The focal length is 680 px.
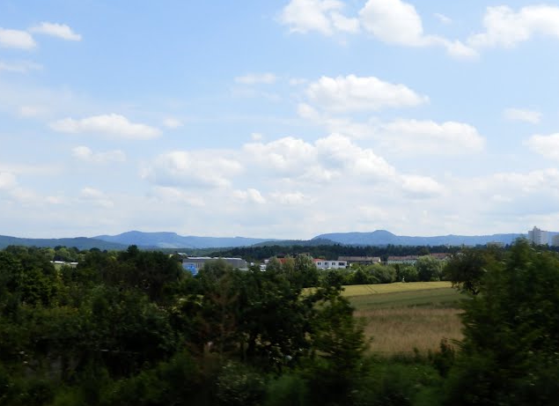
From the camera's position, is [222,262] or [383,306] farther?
[383,306]

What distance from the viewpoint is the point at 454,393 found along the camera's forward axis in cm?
1205

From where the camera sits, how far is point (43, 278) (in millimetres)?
50113

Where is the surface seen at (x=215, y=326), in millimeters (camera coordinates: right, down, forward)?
(-1424, 2769, 15374)

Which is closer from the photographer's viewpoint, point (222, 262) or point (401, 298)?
point (222, 262)

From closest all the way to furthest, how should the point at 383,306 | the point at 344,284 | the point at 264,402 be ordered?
the point at 264,402 → the point at 344,284 → the point at 383,306

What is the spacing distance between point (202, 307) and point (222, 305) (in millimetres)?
685

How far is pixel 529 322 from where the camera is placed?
1374cm

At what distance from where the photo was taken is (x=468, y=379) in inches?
473

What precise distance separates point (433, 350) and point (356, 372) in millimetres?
7736

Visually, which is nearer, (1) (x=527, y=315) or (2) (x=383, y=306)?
(1) (x=527, y=315)

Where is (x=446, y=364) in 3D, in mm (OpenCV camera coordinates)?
(3723, 3590, 14859)

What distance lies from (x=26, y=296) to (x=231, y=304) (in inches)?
1375

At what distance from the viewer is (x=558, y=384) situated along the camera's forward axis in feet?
37.8

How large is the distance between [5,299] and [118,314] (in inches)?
347

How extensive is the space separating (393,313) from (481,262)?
6.96m

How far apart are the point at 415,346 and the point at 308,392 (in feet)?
31.3

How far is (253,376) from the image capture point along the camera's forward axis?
1338 centimetres

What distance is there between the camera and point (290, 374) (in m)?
14.5

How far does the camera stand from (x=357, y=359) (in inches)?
523

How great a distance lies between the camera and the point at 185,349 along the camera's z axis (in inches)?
598

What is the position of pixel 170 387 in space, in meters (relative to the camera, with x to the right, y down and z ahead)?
(-2.14, 3.66, 13.65)

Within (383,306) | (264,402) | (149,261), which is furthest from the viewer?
(149,261)
